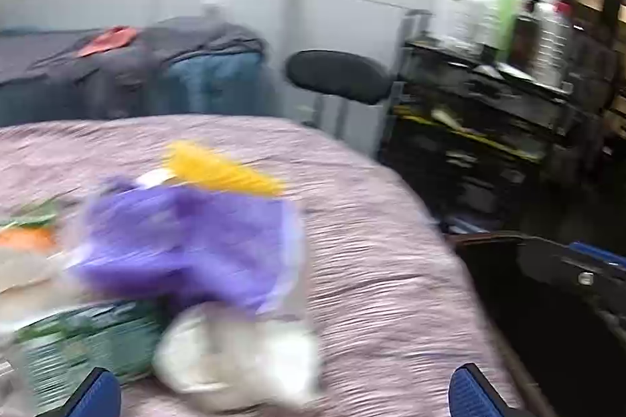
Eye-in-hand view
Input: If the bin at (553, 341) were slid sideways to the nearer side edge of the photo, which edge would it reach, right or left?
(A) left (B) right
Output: B
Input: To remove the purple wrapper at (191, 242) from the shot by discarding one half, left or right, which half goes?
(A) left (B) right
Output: A
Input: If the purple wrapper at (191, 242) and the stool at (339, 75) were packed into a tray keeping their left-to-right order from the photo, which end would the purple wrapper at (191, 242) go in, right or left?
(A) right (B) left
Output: B
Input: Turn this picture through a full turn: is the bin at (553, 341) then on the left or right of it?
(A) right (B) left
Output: A
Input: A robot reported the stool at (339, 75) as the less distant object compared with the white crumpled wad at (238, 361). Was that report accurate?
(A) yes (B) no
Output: B
